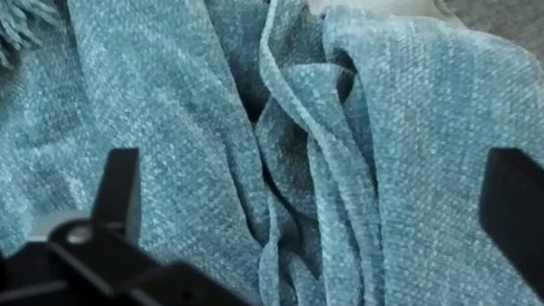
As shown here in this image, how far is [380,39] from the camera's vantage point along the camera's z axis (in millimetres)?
316

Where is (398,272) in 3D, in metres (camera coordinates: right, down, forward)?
(0.049, 0.047, 0.266)

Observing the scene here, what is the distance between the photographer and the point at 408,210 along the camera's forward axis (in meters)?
0.27

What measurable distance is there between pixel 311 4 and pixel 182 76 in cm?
11.8

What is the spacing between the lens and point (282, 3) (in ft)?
1.08

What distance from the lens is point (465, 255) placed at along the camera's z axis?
0.28m

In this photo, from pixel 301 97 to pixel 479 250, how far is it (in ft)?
0.33

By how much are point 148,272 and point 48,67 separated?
0.810 feet

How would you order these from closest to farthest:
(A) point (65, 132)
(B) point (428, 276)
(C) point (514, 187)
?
(C) point (514, 187)
(B) point (428, 276)
(A) point (65, 132)

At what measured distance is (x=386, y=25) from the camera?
1.096 ft

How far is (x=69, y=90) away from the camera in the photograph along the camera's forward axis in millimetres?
322

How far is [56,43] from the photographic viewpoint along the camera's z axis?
12.74 inches

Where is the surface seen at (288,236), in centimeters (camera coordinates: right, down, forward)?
(0.7, 4.0, 32.1)

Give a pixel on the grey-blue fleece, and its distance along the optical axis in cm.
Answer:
(155, 89), 29.6 cm

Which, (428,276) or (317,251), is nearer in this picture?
(428,276)

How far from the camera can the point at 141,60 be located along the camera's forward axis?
11.73 inches

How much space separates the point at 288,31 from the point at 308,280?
0.12 metres

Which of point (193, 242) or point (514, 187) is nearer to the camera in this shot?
point (514, 187)
